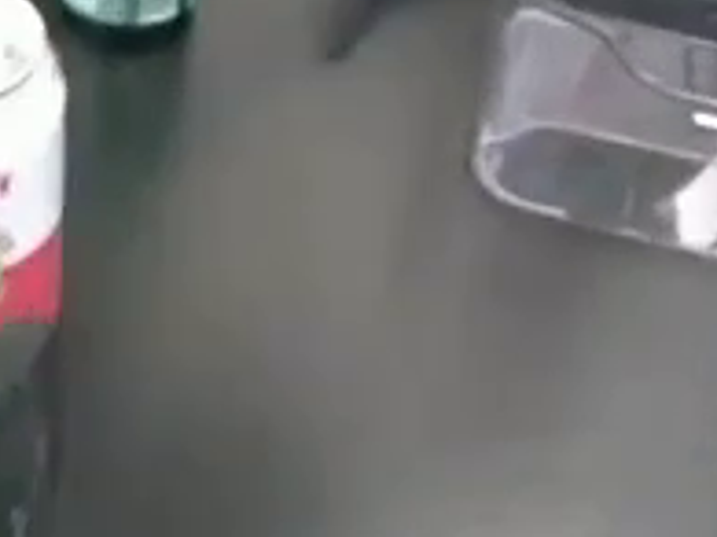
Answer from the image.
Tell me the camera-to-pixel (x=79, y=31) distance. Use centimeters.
53.7
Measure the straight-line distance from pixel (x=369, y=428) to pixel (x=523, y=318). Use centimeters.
8.4
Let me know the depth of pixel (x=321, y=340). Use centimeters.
44.4
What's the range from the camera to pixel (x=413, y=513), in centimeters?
40.2
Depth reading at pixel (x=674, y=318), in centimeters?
48.3
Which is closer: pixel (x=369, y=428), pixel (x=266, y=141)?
pixel (x=369, y=428)
